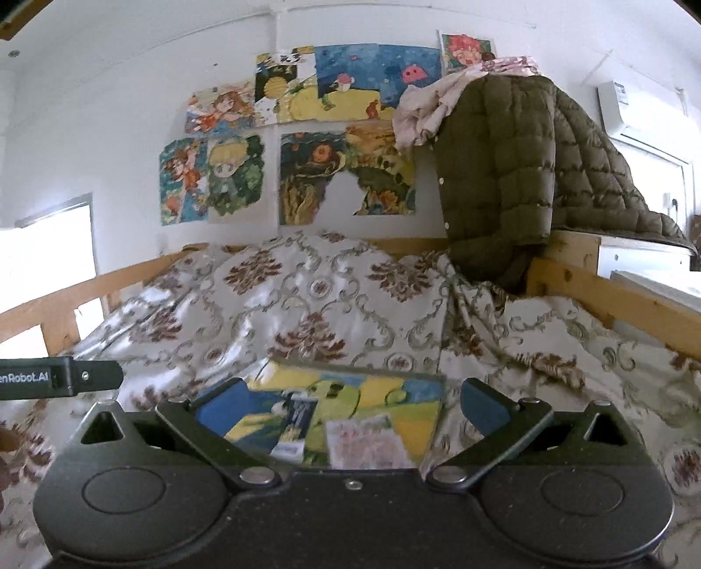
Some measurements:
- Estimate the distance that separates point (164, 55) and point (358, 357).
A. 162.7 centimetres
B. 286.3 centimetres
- A
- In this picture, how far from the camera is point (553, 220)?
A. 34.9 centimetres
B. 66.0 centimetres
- B
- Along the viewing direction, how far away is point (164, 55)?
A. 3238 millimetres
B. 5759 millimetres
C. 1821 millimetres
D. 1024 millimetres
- D
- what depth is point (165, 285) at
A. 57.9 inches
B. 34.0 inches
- B
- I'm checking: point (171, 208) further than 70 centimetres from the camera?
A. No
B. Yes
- B
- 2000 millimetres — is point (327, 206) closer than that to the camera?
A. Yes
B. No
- A
